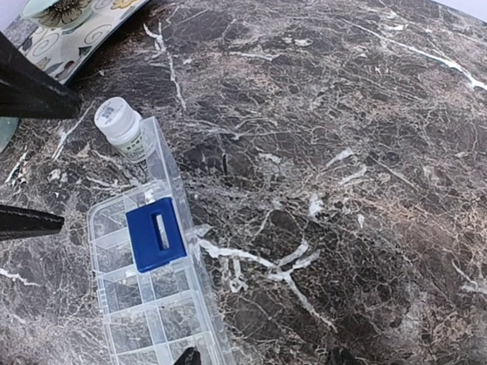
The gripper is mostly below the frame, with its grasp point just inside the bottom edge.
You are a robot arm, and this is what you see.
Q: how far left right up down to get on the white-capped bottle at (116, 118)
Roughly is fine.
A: The offset is 96mm left and 67mm up.
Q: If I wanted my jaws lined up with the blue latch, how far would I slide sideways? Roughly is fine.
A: 40mm left to line up with the blue latch.
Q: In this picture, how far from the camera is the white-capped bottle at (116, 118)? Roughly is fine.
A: Depth: 170mm.
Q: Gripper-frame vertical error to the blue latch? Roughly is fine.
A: You need 31mm up.
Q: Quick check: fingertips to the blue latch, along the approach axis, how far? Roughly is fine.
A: Around 26mm forward.
